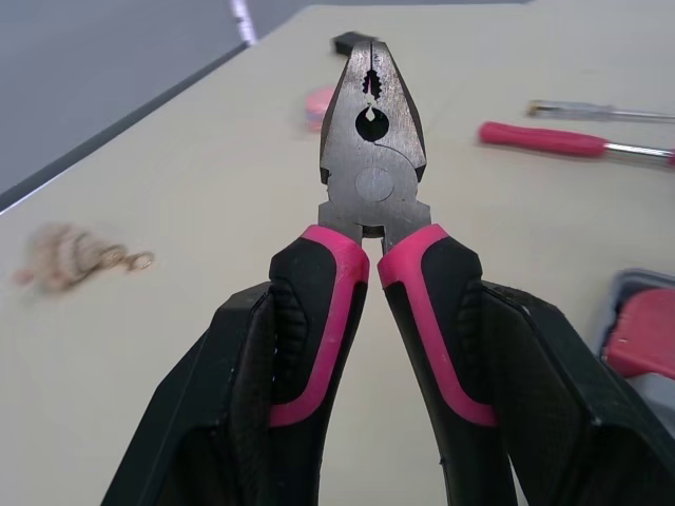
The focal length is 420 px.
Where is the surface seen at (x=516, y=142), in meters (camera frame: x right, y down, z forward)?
(0.152, -0.096, 0.356)

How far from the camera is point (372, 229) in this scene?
0.103 m

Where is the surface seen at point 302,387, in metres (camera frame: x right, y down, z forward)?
(-0.007, 0.025, 0.079)

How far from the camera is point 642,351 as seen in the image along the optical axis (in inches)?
8.12

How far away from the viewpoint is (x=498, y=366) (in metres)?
0.077

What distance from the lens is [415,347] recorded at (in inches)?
3.08

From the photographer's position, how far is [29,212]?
0.446 meters

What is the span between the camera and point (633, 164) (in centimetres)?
31.7

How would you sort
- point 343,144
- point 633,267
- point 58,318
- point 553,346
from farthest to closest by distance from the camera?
point 58,318
point 633,267
point 343,144
point 553,346

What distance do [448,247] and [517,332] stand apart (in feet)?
0.077

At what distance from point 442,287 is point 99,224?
16.06 inches

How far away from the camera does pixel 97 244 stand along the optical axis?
1.221 ft

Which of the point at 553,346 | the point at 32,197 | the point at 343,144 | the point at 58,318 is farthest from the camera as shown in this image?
the point at 32,197

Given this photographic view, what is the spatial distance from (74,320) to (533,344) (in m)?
0.354

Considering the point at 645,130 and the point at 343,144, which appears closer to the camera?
the point at 343,144

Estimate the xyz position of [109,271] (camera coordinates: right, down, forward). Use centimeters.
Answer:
(-19.8, 1.5, 35.3)

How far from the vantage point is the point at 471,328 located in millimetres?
84

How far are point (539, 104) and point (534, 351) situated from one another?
396mm

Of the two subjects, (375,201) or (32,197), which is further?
(32,197)

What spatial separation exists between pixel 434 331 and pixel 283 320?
30mm

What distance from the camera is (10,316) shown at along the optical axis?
1.116 ft

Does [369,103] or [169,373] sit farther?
[369,103]
